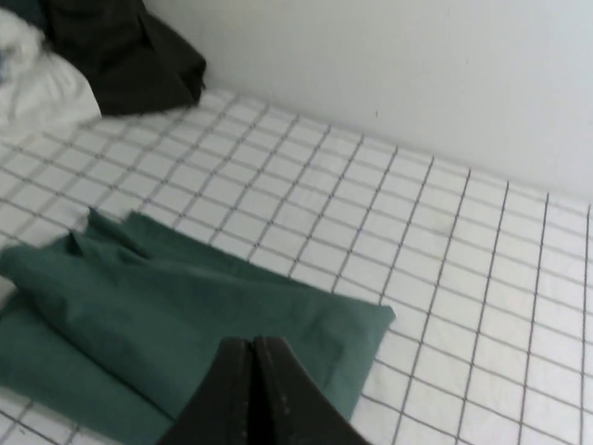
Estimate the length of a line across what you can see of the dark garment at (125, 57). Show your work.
Physical size ≈ 19.1 cm
Endpoints: (64, 57), (202, 57)
Size in the image = 202 - 64 = 138 px
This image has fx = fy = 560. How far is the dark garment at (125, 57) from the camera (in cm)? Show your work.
Depth = focal length × physical size / size in the image = 560 × 19.1 / 138 = 77.5 cm
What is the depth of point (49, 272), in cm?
51.5
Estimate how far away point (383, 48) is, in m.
0.69
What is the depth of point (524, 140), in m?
0.69
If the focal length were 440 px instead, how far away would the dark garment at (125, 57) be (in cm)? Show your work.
Depth = focal length × physical size / size in the image = 440 × 19.1 / 138 = 60.9 cm
